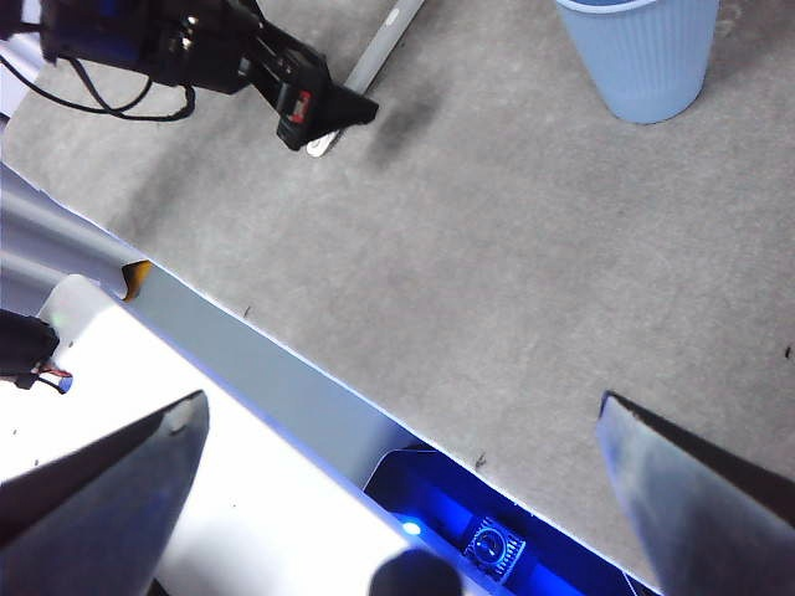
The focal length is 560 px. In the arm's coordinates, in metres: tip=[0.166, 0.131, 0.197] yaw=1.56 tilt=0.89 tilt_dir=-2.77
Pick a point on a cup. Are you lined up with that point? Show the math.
Cup: pixel (640, 55)
Where the gripper would land if lowered straight down: (556, 488)
Offset right in the image ≈ 0.074 m
Offset up in the image ≈ 0.184 m
Image right, in the arm's axes = (cos(yaw), sin(yaw)) = (cos(1.56), sin(1.56)) = (0.011, 1.000)
Image up, in the arm's axes = (-sin(yaw), cos(yaw)) = (-1.000, 0.011)
Move = offset right * image right + offset up * image up = 0.074 * (0.011, 1.000) + 0.184 * (-1.000, 0.011) = (-0.183, 0.076) m
Goal = tip + move = (0.166, 0.131) + (-0.183, 0.076) = (-0.017, 0.207) m
Length of the move = sqrt((-0.183)^2 + 0.076^2) = 0.198 m
Lined up (within 0.02 m)? 0.198 >= 0.02, so no
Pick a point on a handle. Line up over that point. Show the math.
Handle: pixel (386, 37)
Where the gripper would land if lowered straight down: (556, 488)
Offset right in the image ≈ -0.091 m
Offset up in the image ≈ 0.331 m
Image right, in the arm's axes = (cos(yaw), sin(yaw)) = (cos(1.56), sin(1.56)) = (0.011, 1.000)
Image up, in the arm's axes = (-sin(yaw), cos(yaw)) = (-1.000, 0.011)
Move = offset right * image right + offset up * image up = -0.091 * (0.011, 1.000) + 0.331 * (-1.000, 0.011) = (-0.332, -0.087) m
Goal = tip + move = (0.166, 0.131) + (-0.332, -0.087) = (-0.166, 0.044) m
Length of the move = sqrt((-0.332)^2 + (-0.087)^2) = 0.343 m
Lined up before moving (within 0.02 m)? 0.343 >= 0.02, so no
